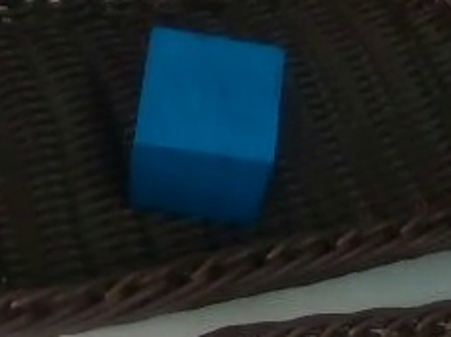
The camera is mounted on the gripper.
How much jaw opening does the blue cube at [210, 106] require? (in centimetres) 4.9
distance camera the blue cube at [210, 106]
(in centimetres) 42.3
